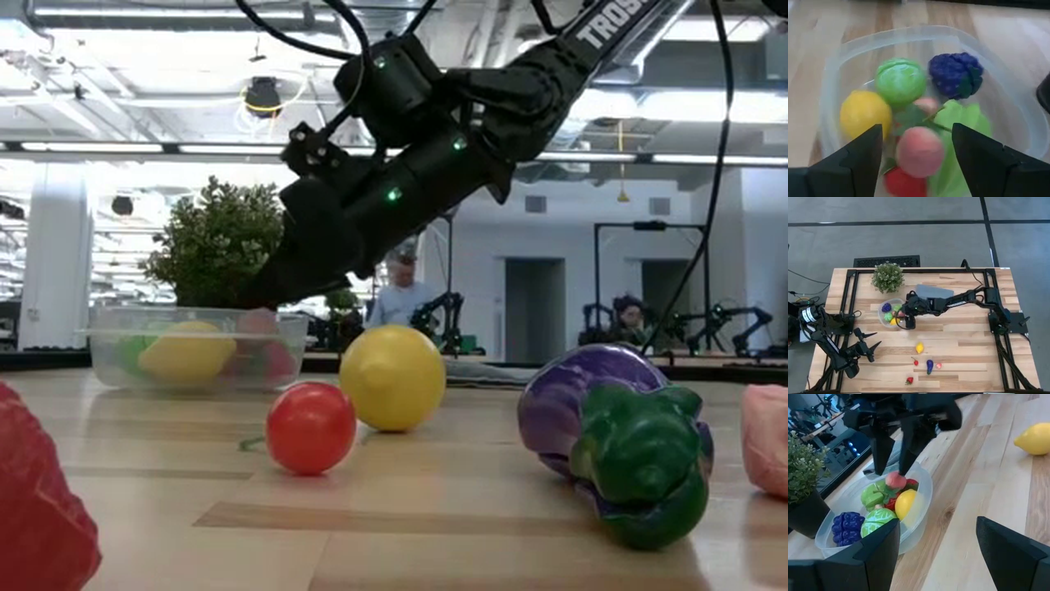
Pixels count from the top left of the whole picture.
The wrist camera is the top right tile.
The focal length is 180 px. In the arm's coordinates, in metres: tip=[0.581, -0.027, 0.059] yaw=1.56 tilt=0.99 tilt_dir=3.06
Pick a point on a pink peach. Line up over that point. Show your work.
Pink peach: pixel (919, 151)
Where the gripper would land: (914, 140)
Gap right in the picture ≈ 0.004 m
Gap up in the picture ≈ -0.008 m
Picture right, in the arm's axes = (cos(yaw), sin(yaw)) = (cos(1.56), sin(1.56)) = (0.011, 1.000)
Picture up, in the arm's axes = (-sin(yaw), cos(yaw)) = (-1.000, 0.011)
Move = gap right × picture right + gap up × picture up = 0.004 × (0.011, 1.000) + (-0.008) × (-1.000, 0.011) = (0.008, 0.004) m
Target = tip + move = (0.581, -0.027) + (0.008, 0.004) = (0.589, -0.023) m
Distance to move = √(0.008² + 0.004²) = 0.009 m
Lined up before the move (within 0.02 m)? 0.009 < 0.02, so yes
